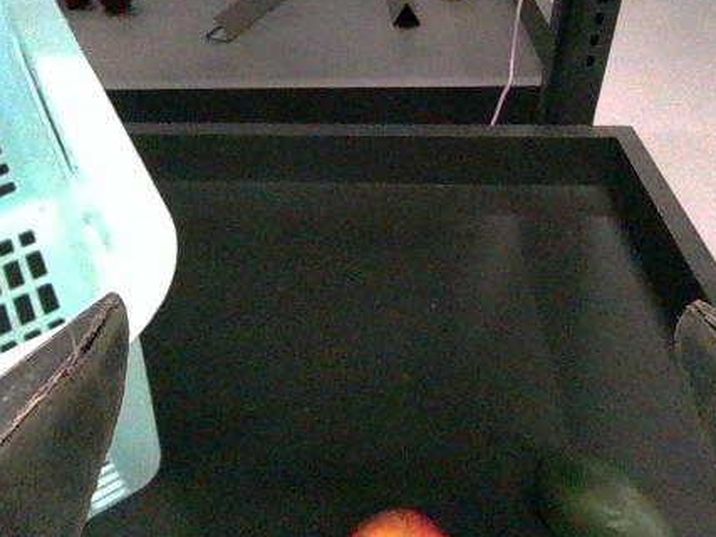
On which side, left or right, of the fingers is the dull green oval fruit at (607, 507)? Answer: right
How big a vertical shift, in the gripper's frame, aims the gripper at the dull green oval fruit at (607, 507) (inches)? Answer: 12.8 inches down
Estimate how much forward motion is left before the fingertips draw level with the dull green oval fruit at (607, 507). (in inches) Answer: ~7.1 inches
